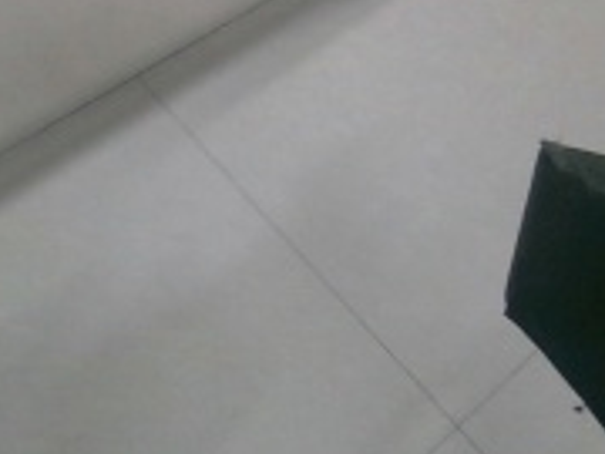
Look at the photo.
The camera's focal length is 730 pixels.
### Can you see whether the spot at pixel (482, 156) or the spot at pixel (119, 186) is farther from the camera?
Of the two, the spot at pixel (482, 156) and the spot at pixel (119, 186), the farther is the spot at pixel (482, 156).

### What's the distance between the spot at pixel (425, 129) and the spot at pixel (324, 109)? Give it in cm.
Straight-line distance, the spot at pixel (425, 129) to the spot at pixel (324, 109): 2.2 centimetres.

### Which lies at a shorter distance from the camera: the spot at pixel (25, 361) or the spot at pixel (68, 28)?
Checking the spot at pixel (25, 361) against the spot at pixel (68, 28), the one with less depth is the spot at pixel (25, 361).

